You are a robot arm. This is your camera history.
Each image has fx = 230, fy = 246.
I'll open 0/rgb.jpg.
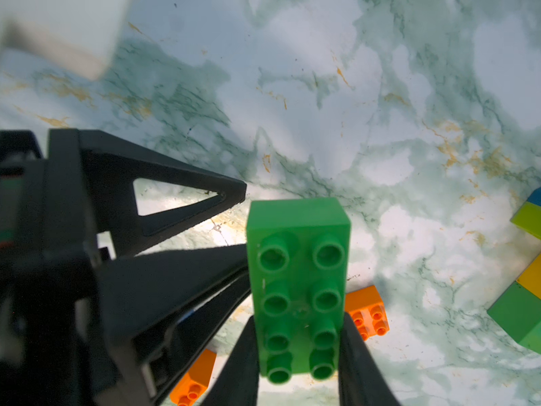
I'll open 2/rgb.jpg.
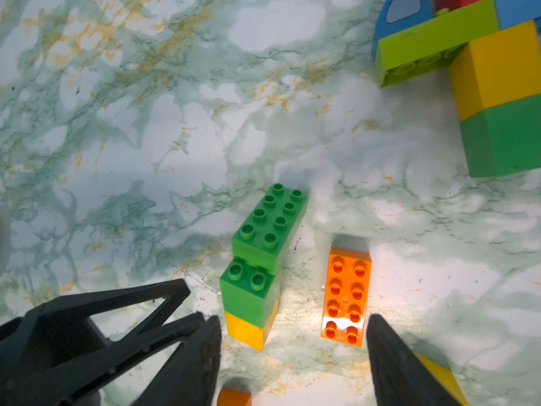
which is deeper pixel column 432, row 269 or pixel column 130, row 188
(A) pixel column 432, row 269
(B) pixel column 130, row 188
B
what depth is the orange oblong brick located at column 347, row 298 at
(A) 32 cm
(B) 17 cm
B
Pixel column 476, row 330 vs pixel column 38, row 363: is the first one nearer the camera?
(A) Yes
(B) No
B
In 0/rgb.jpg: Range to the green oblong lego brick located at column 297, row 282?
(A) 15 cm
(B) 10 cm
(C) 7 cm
C
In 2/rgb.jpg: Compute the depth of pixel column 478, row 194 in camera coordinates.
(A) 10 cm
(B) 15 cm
B
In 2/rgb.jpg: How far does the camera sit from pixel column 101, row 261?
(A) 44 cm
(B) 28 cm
B
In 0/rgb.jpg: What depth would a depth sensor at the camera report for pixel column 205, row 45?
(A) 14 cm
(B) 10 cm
A
